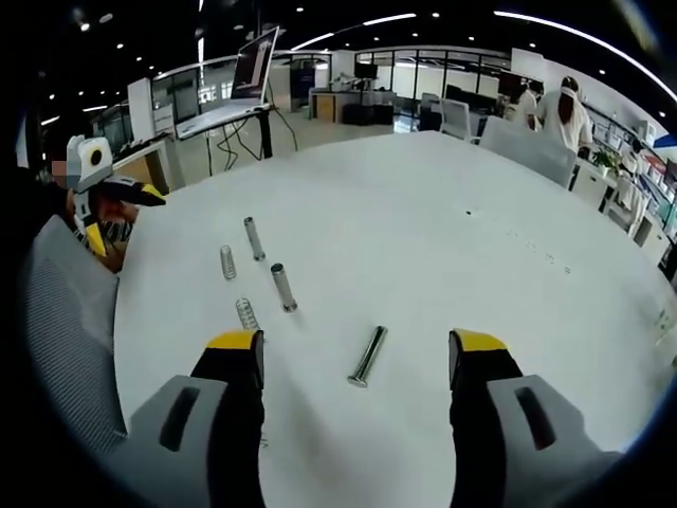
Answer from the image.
Is the spot at (520, 341) at less than 0.37 meters from the camera? Answer yes or no.
=> Yes.
Is the spot at (269, 231) at less than 0.5 meters from the camera? Answer yes or no.
=> Yes.
Is the spot at (518, 250) at less than 0.5 meters from the camera? Answer yes or no.
=> Yes.
Is the spot at (179, 269) at less than 0.6 meters from the camera? Answer yes or no.
=> Yes.
Is the spot at (372, 66) at less than 1.4 meters from the camera? Answer yes or no.
=> No.
